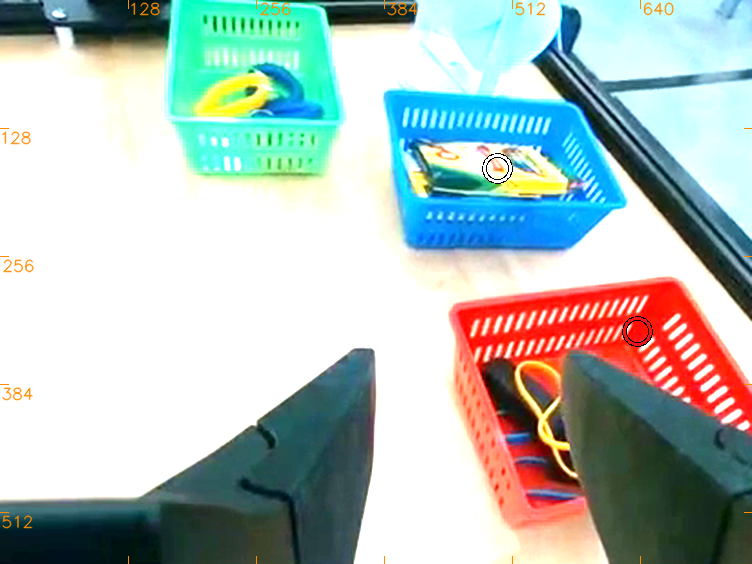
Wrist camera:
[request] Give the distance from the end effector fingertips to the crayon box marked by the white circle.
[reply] 326 mm.
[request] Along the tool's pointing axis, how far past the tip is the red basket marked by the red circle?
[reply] 244 mm.
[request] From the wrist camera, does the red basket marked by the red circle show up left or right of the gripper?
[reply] Right.
